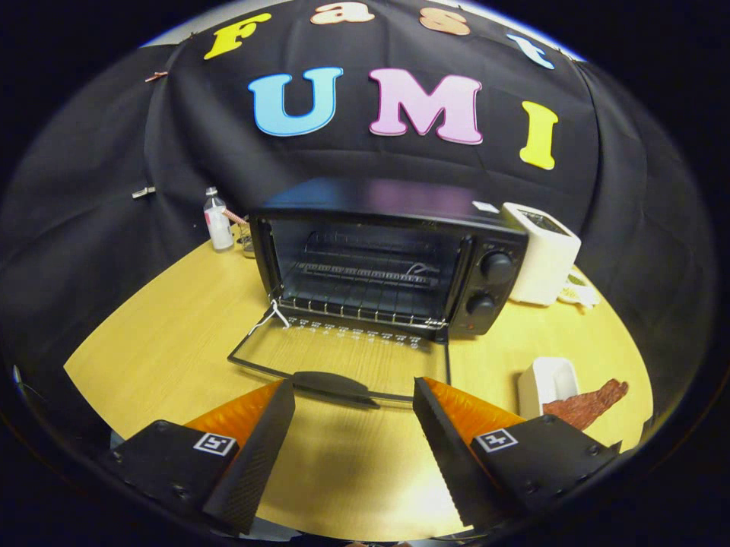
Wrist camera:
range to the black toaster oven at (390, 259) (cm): 44.8
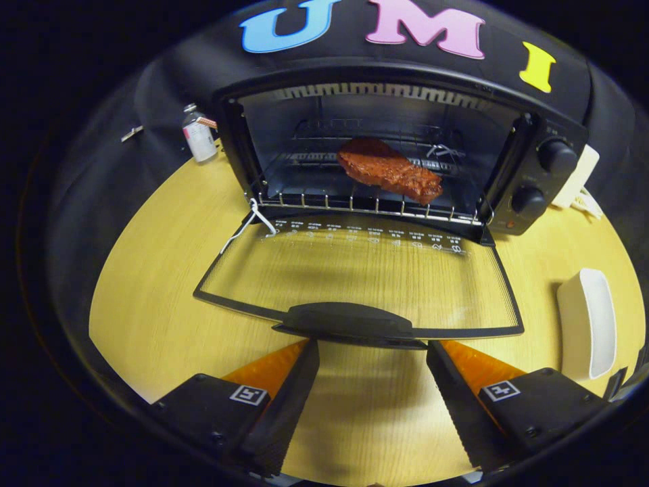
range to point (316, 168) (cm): 28.9
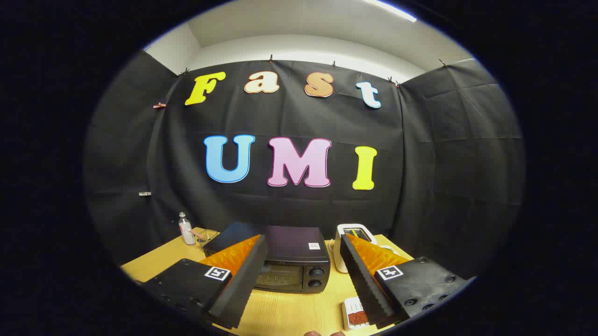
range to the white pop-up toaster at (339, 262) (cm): 45.6
